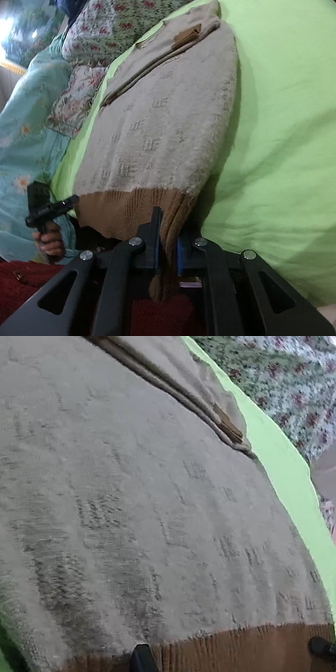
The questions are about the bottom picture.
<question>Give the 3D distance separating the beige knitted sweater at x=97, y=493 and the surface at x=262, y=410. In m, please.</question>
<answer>My estimate is 0.91 metres.</answer>
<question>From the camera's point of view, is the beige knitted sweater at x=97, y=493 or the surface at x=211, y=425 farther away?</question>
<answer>The surface at x=211, y=425 is further away.</answer>
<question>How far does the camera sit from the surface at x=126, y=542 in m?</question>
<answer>0.16 metres or so.</answer>
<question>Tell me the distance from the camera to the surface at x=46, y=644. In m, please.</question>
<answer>Around 0.10 metres.</answer>
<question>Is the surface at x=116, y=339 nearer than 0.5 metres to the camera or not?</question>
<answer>Yes</answer>
